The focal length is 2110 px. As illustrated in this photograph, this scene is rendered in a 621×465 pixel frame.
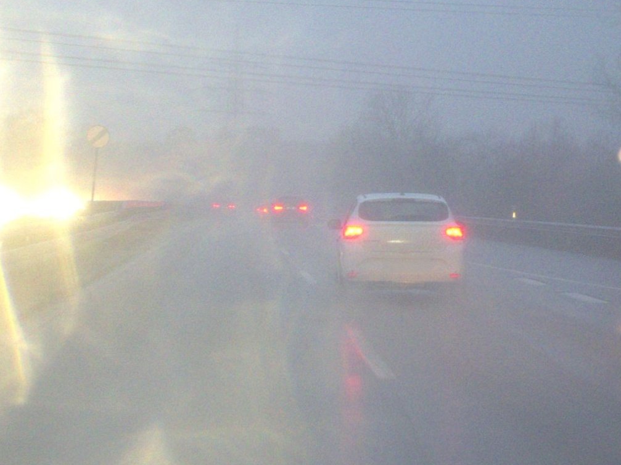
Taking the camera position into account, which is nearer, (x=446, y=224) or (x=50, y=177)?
(x=446, y=224)

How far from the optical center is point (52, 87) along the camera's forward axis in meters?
53.2

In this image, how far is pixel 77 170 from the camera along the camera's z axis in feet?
175

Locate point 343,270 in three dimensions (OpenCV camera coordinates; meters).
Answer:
(0.43, 0.49, 27.38)

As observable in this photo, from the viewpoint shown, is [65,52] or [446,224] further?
[65,52]

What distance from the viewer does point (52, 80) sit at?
53.3 meters

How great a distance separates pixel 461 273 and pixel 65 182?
90.2 ft

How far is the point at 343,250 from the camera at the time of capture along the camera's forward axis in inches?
1074

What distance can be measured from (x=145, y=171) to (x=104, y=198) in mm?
1222

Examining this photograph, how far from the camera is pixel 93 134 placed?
53.3 meters

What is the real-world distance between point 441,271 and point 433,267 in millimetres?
125

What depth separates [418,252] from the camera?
27170 millimetres

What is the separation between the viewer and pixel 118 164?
176 feet

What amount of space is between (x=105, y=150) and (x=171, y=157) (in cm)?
165

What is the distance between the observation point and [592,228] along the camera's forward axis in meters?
54.4

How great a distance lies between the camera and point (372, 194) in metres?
27.3

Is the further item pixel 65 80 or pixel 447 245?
pixel 65 80

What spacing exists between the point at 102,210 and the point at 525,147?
10966 millimetres

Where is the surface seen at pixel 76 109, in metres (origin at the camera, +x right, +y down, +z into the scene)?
(-5.90, -3.09, 53.33)

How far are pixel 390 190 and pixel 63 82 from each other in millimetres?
27068

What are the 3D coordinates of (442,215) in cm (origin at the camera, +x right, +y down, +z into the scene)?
(170, -22, 2733)
